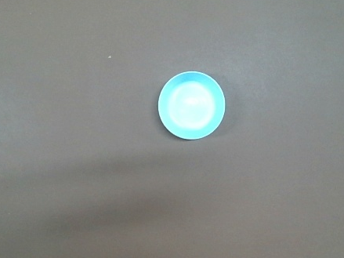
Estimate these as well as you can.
The camera is separated from the blue bowl at <191, 105> by 58.4cm.
The physical width of the blue bowl at <191, 105> comes out to 12.6cm.
